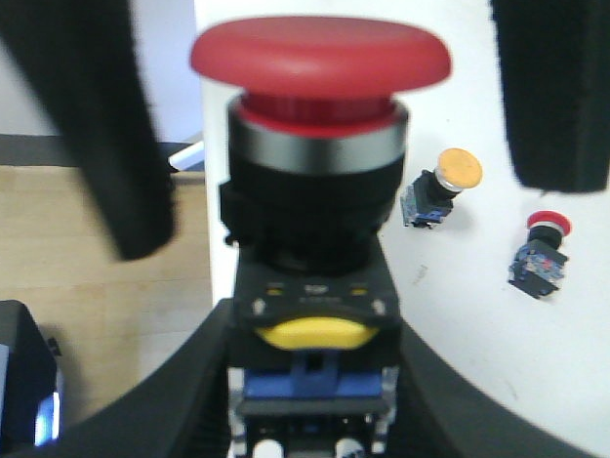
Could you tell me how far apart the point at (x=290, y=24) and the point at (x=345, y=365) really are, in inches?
2.4 in.
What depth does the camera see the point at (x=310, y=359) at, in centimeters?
8.7 cm.
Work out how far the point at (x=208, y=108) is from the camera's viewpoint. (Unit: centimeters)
43.9 cm.
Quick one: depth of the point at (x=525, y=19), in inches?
3.3 in.
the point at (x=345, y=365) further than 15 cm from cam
Nope.
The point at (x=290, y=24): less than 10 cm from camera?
Yep.
